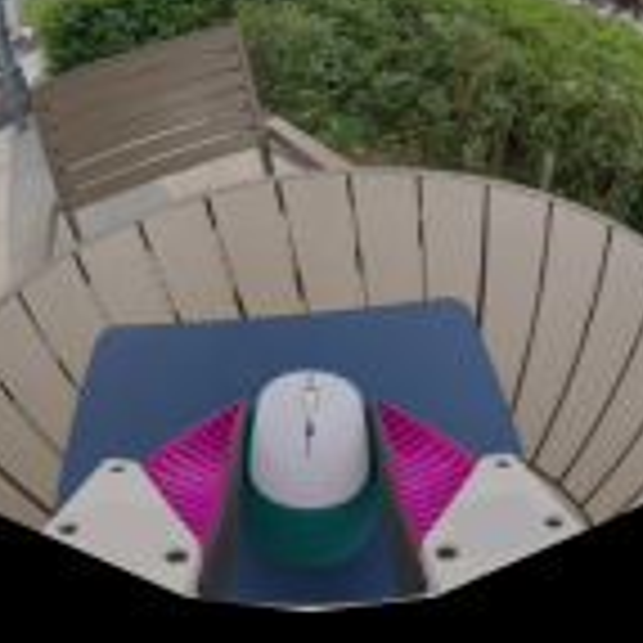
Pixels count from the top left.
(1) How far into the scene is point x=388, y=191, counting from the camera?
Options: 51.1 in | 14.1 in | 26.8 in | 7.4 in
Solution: 14.1 in
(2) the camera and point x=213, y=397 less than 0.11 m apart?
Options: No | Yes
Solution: No
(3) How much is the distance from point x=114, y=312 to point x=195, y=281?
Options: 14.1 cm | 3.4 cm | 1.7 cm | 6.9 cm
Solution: 6.9 cm
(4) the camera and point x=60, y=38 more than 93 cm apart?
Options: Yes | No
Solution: Yes
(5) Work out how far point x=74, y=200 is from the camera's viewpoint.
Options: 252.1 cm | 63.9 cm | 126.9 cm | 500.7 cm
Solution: 63.9 cm
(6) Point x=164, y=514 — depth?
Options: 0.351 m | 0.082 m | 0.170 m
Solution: 0.082 m
